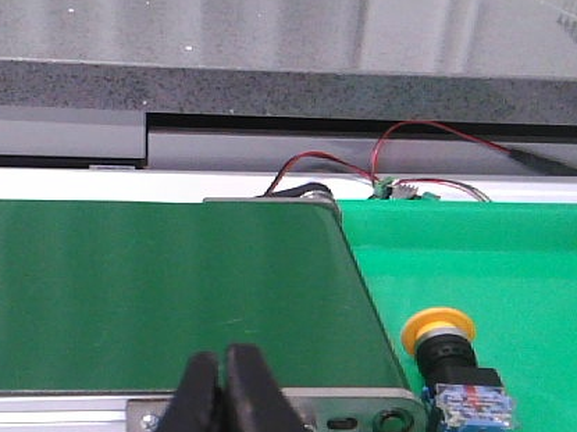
If a tool sweeps the green conveyor belt seen at [56, 295] rightward in the camera image, does the green conveyor belt seen at [56, 295] get closer to the button seen at [453, 381]?
Yes.

Would it be wrong to deny that the button seen at [453, 381] is to the left of the green conveyor belt seen at [56, 295], from the camera's perspective?
No.

